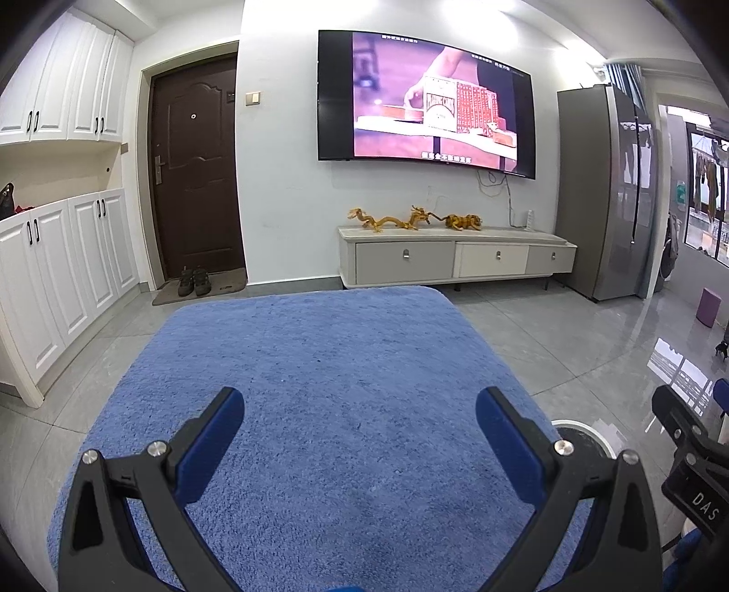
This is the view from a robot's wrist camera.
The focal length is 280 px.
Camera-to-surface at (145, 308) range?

5.2 feet

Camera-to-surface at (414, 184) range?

5.2 feet

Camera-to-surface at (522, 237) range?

5.3 feet

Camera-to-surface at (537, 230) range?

6.3 feet

